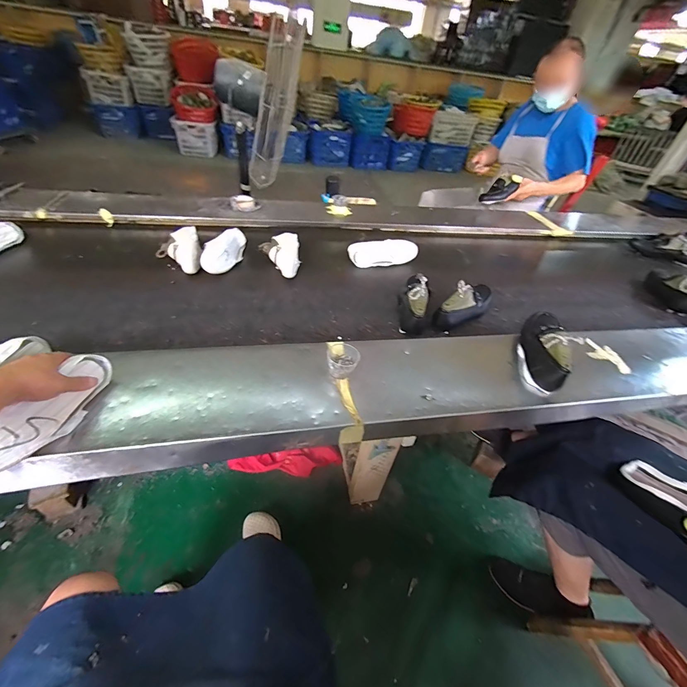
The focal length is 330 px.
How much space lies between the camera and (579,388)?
2.393ft

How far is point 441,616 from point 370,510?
346 millimetres

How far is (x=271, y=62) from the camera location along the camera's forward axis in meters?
1.073

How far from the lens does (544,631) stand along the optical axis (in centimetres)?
93.8

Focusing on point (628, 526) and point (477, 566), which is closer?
point (628, 526)

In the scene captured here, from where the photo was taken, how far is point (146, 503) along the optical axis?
1100 mm

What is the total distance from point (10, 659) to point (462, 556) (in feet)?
3.524

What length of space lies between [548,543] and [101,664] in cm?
102.1

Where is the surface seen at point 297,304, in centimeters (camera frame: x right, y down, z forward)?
(-12.5, -10.5, 89.2)

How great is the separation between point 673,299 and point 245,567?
1492mm

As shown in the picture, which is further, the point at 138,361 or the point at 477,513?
the point at 477,513

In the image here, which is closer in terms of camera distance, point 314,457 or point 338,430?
point 338,430

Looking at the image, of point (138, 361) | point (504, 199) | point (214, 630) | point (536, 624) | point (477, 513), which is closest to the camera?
point (214, 630)

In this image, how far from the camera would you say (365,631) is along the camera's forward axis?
923 millimetres

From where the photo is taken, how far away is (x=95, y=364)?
21.96 inches

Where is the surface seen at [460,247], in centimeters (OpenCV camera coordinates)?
(45.6, -37.2, 127.8)

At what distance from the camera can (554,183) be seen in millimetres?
1593

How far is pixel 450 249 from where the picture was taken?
1252 mm

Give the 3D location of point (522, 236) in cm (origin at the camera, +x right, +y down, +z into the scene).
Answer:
(81.7, -48.7, 149.4)

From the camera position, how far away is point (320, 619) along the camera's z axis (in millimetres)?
937

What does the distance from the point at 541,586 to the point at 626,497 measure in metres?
0.484

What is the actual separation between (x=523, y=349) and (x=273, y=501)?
957 millimetres

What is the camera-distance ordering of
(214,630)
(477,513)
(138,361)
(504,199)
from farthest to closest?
(504,199) > (477,513) > (138,361) > (214,630)
